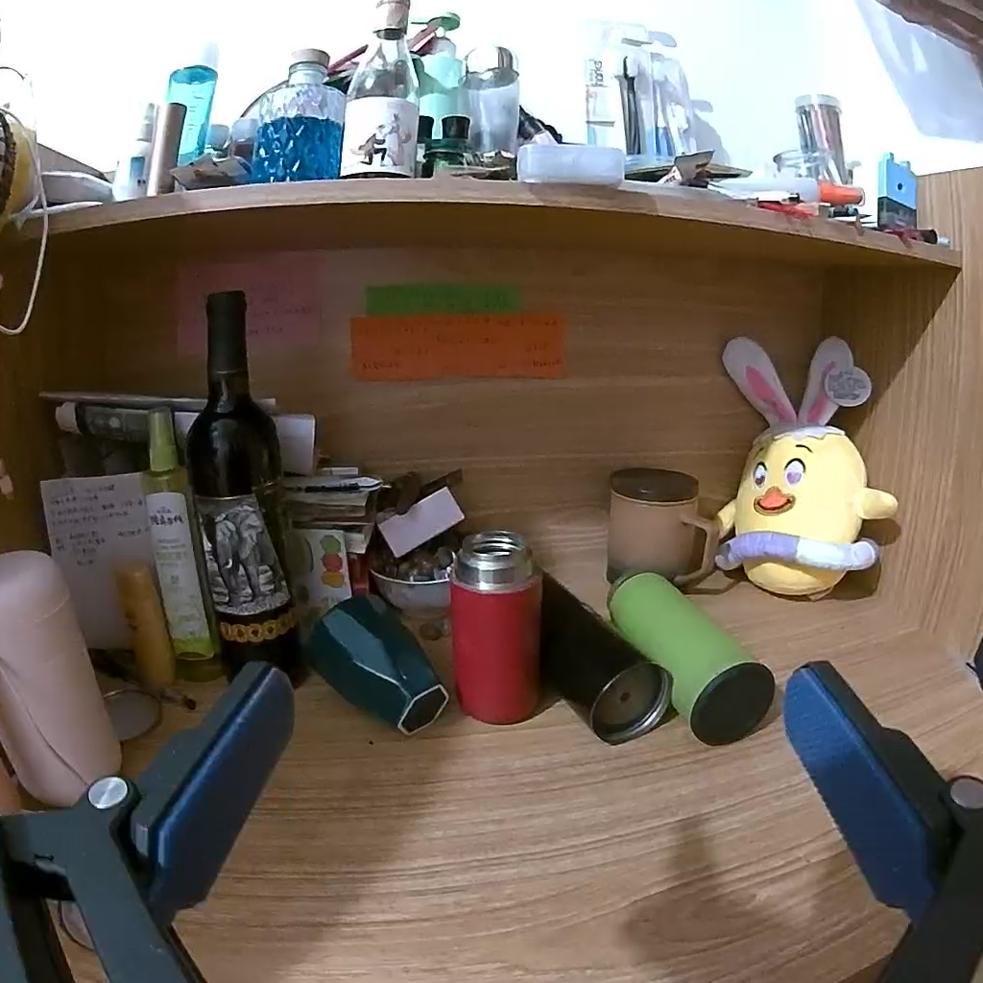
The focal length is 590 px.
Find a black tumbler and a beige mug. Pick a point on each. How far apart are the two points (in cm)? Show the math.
Black tumbler: at (622, 695), depth ≈ 37.5 cm
Beige mug: at (654, 505), depth ≈ 55.0 cm
Difference across the image ≈ 13.6 cm
Depth difference = 55.0 − 37.5 = 17.5 cm
Distance = √(difference across the image² + depth difference²) = √(13.6² + 17.5²) = 22.2 cm
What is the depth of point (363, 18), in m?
0.43
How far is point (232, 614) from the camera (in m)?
0.37
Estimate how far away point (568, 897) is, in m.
0.25
